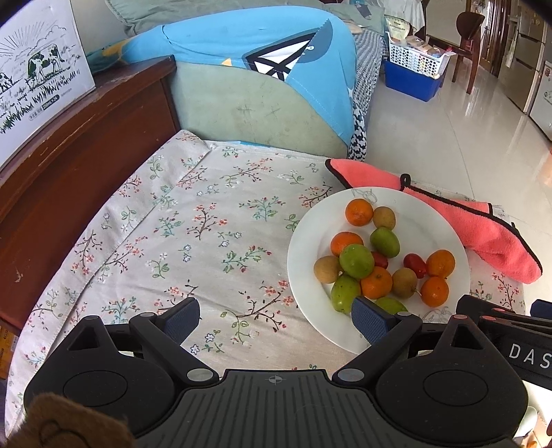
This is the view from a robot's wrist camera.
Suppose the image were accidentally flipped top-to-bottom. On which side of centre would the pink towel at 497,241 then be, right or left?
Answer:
Right
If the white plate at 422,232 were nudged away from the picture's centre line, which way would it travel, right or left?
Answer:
Right
